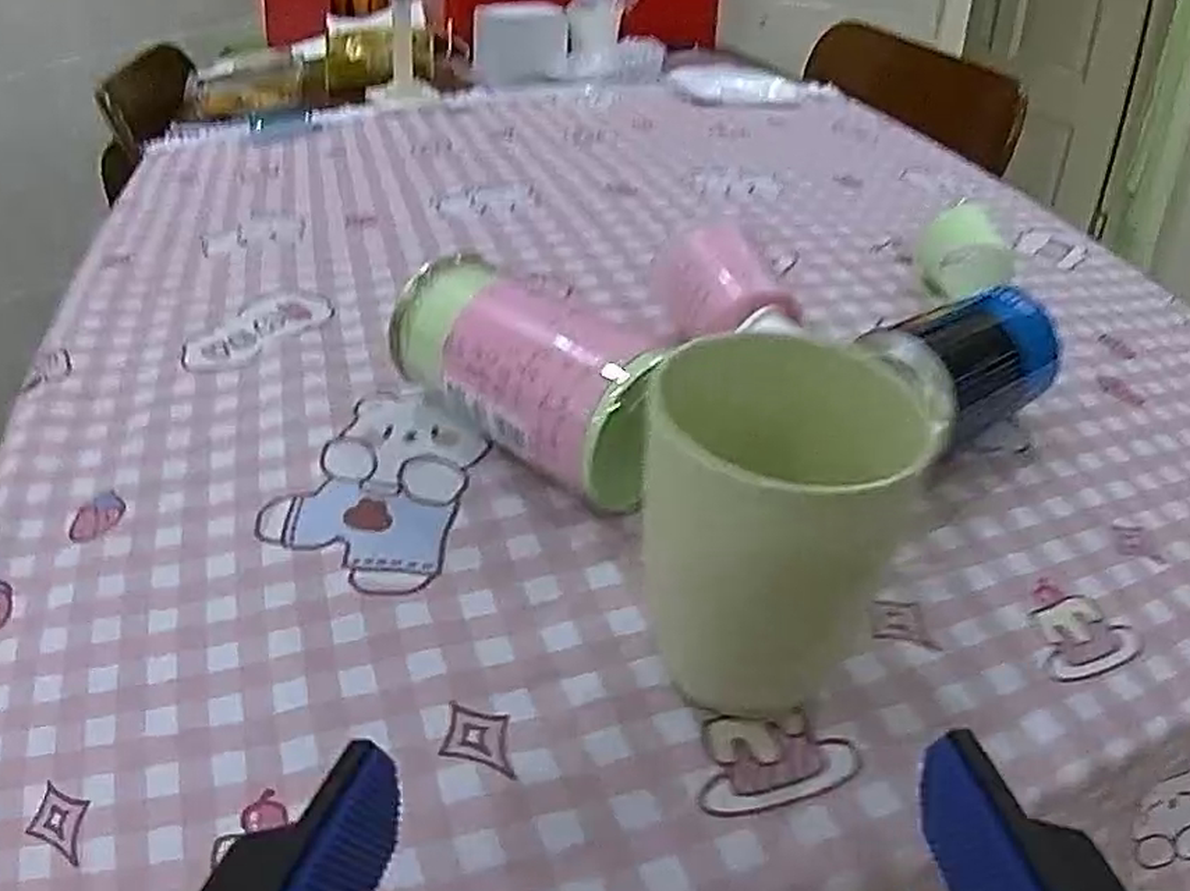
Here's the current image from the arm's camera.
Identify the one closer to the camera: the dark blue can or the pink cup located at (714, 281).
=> dark blue can
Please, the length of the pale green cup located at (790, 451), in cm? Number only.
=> 12
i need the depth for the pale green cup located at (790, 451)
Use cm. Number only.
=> 27
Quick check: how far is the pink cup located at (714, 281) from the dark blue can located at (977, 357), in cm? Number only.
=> 13
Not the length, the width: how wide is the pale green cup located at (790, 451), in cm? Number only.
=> 7
